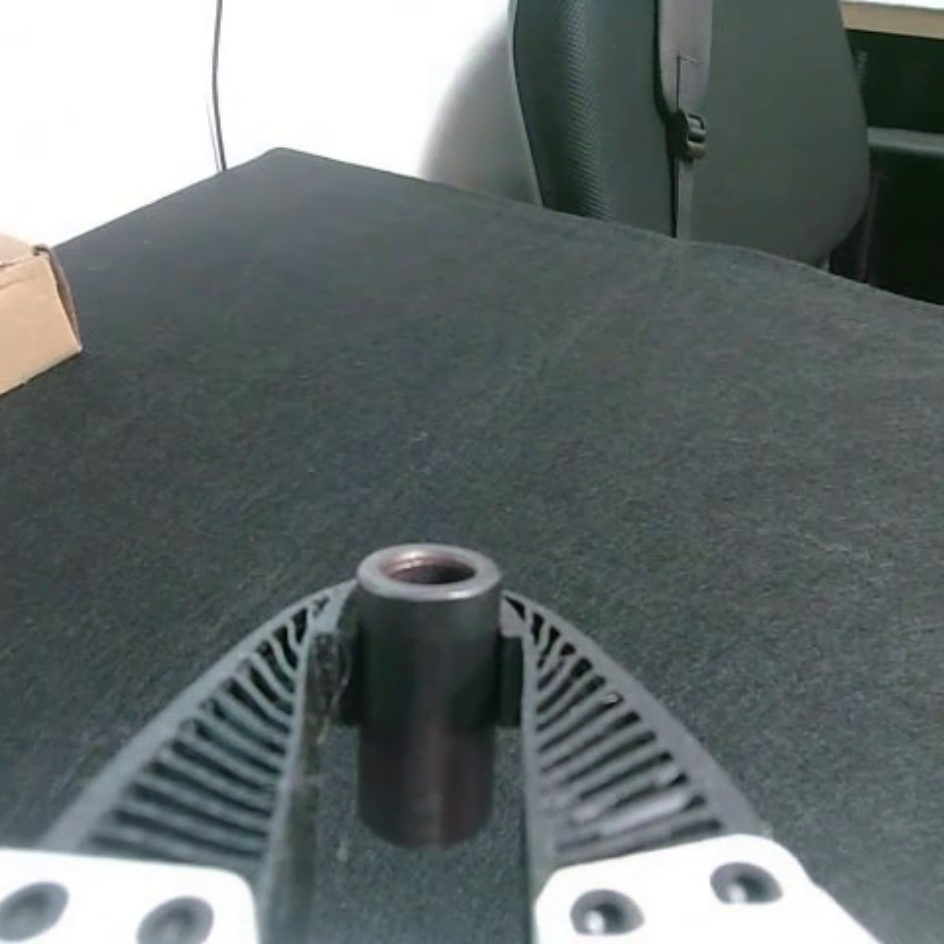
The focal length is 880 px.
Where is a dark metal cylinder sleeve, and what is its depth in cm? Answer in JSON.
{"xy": [425, 598], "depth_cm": 11.7}
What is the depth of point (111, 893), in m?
0.072
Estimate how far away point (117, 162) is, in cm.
52.9
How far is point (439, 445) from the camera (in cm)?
33.8
